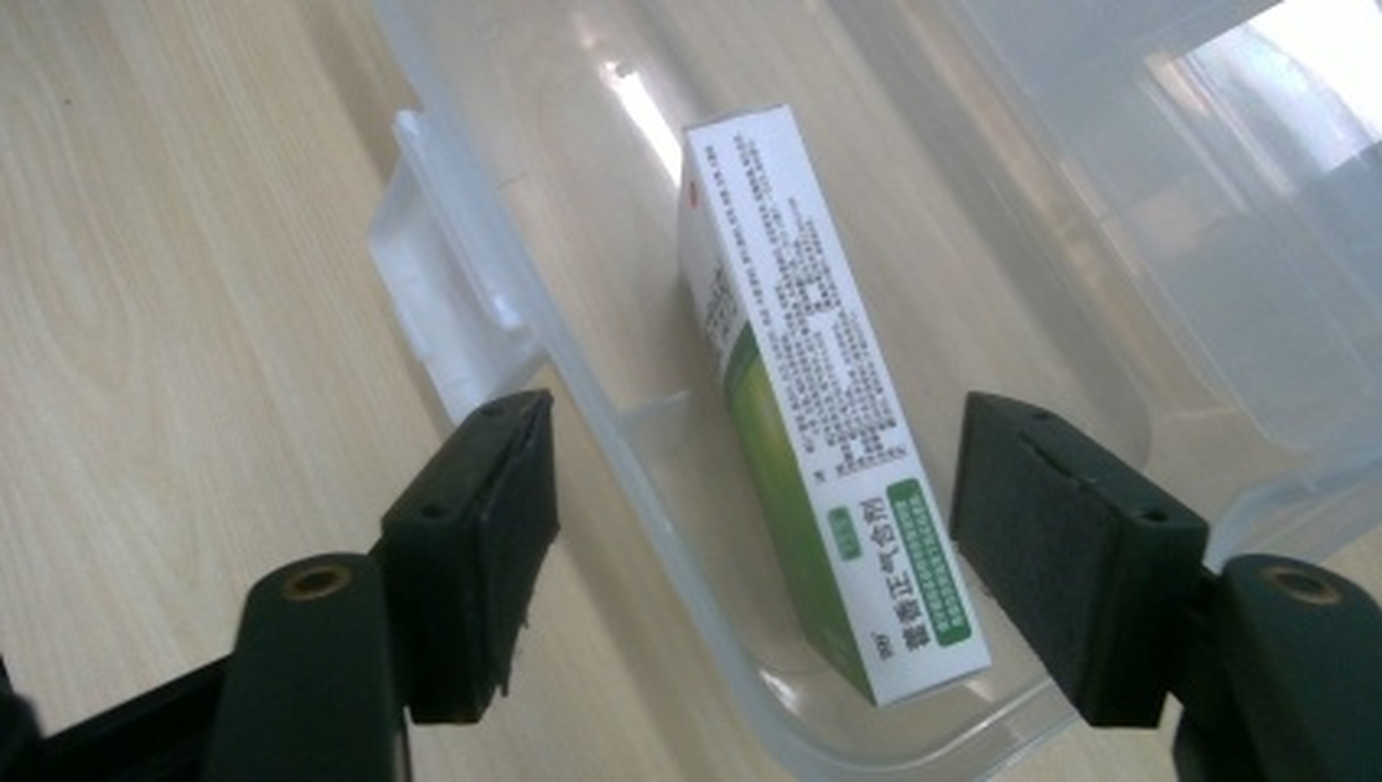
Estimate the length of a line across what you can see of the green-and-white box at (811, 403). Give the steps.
Physical size ≈ 13.6 cm
Edge pixels: (713, 124), (914, 693)
Size in the image = √((914 − 713)² + (693 − 124)²) = 603 px
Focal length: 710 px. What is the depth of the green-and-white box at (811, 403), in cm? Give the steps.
Depth = focal length × physical size ÷ size in the image = 710 × 13.6 ÷ 603 = 16.0 cm
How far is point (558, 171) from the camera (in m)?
0.275
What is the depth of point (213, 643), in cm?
23.6
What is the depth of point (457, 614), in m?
0.067
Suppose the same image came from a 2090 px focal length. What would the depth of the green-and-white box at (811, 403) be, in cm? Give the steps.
Depth = focal length × physical size ÷ size in the image = 2090 × 13.6 ÷ 603 = 47.1 cm
